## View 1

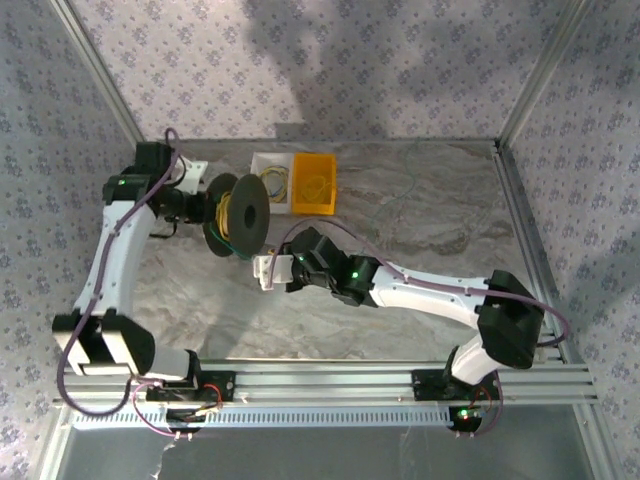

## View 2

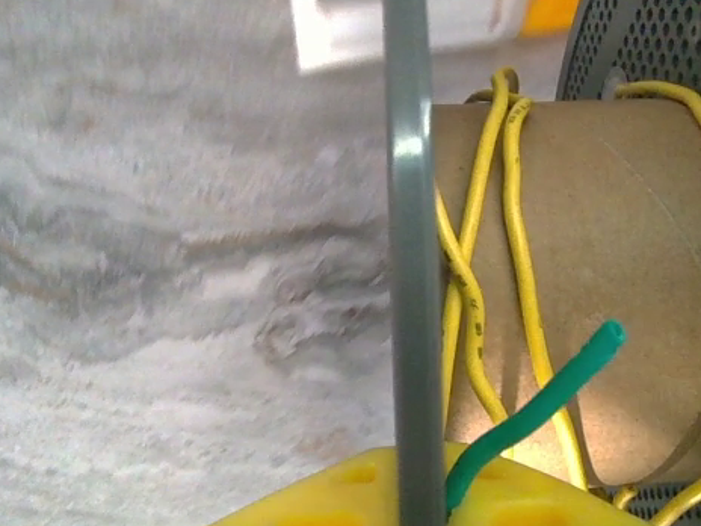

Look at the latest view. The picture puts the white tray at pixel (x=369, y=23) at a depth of 28.7 centimeters.
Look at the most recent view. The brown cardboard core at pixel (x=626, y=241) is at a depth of 10.7 centimeters.
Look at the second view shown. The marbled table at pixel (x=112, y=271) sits 30.3 centimeters from the camera.
